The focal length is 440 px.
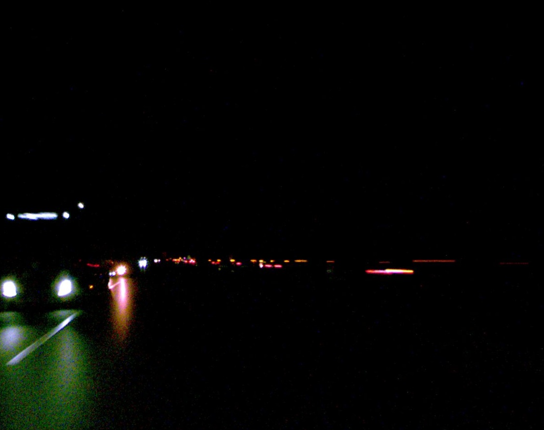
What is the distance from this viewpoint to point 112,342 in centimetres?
829

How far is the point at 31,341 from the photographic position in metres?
8.36

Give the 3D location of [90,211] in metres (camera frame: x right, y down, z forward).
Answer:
(-7.73, -0.33, 18.05)

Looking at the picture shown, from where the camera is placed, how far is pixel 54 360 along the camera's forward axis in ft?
21.9

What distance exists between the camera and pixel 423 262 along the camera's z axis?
47.8 m

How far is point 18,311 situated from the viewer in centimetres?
1326

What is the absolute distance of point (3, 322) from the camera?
10899 millimetres

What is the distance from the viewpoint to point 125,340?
845 centimetres

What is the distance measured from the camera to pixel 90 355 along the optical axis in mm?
7074

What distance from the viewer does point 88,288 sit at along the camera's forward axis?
53.5 feet

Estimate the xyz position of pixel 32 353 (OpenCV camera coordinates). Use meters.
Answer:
(-4.28, 2.45, 7.11)
